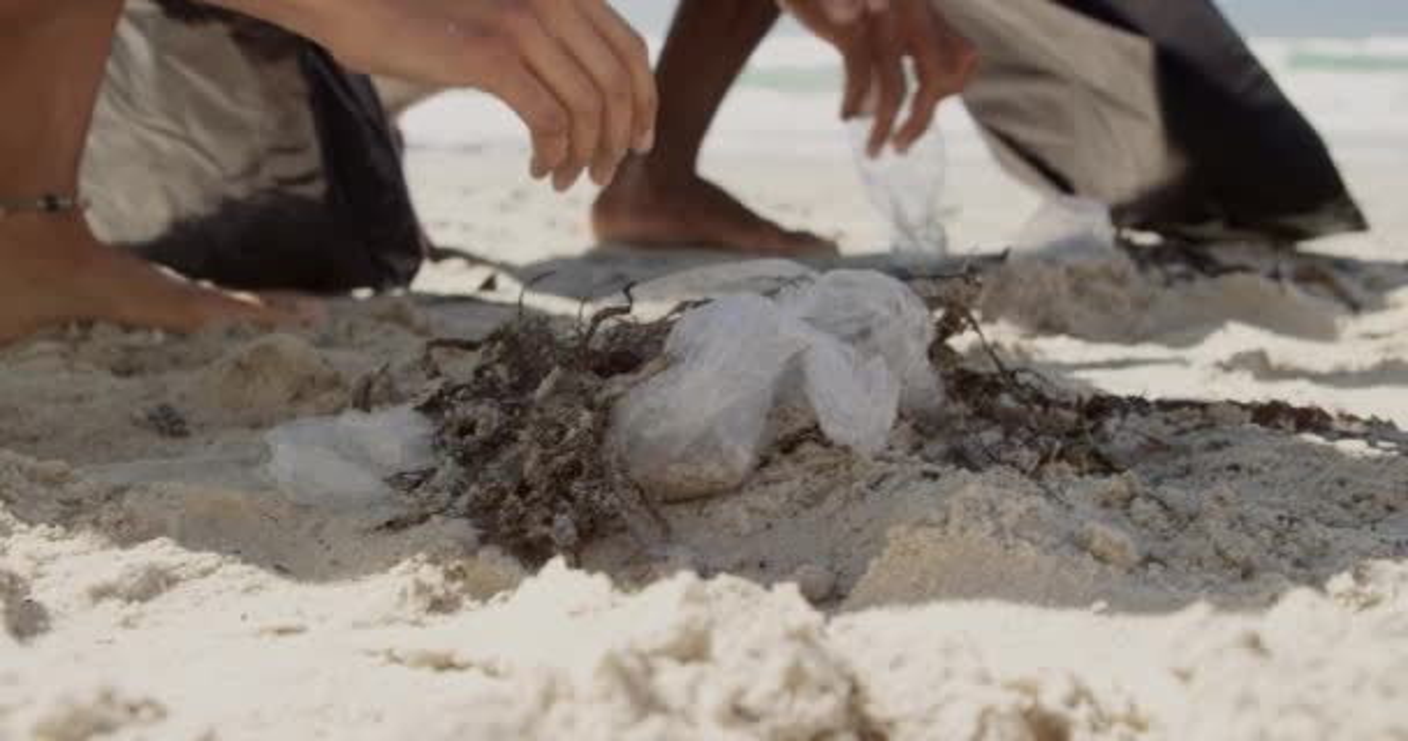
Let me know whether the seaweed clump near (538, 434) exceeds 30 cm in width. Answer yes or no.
no
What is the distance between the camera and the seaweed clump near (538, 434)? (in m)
It's 1.713 m away.
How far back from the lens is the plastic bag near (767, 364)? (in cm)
Roughly 173.5 cm.
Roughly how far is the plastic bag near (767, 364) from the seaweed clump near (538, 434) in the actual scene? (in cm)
Straight line: 15.9 cm.
